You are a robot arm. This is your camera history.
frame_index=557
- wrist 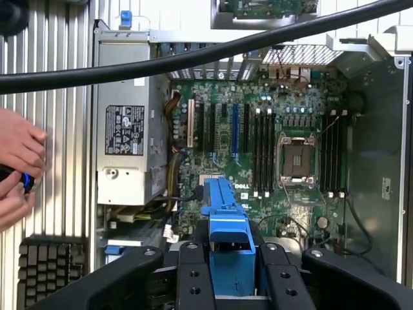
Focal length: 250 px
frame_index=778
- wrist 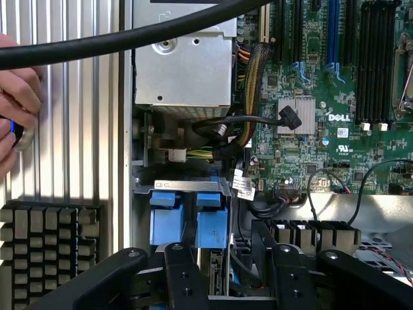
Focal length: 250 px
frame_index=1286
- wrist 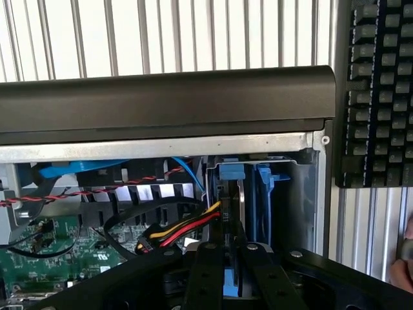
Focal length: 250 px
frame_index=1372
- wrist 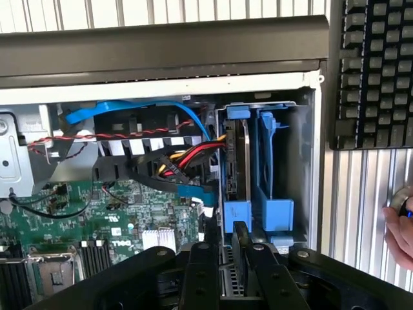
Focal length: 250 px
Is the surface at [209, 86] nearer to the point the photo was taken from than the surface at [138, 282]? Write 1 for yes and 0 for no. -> 0
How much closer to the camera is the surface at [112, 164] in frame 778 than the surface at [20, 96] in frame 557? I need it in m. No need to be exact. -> 0.16 meters
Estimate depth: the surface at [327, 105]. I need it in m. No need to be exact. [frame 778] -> approx. 0.31 meters
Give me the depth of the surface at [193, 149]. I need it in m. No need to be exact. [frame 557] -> approx. 0.47 meters
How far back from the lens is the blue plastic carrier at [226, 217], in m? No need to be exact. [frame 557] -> approx. 0.13 meters
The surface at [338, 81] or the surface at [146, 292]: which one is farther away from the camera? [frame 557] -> the surface at [338, 81]
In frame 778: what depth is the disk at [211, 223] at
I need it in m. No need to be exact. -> approx. 0.18 meters
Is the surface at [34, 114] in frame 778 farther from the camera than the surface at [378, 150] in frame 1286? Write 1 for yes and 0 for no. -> 1
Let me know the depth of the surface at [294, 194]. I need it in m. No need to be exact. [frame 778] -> approx. 0.31 meters
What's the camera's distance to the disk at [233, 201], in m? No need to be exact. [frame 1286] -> approx. 0.17 meters
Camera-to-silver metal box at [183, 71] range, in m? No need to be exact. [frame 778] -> approx. 0.16 meters
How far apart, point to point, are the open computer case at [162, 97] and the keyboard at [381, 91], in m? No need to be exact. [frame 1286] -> approx. 0.25 meters
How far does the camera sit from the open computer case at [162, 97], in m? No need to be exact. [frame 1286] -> approx. 0.14 meters
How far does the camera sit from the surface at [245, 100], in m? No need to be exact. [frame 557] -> approx. 0.47 meters
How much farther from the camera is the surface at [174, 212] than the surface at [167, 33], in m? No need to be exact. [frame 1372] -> approx. 0.19 meters
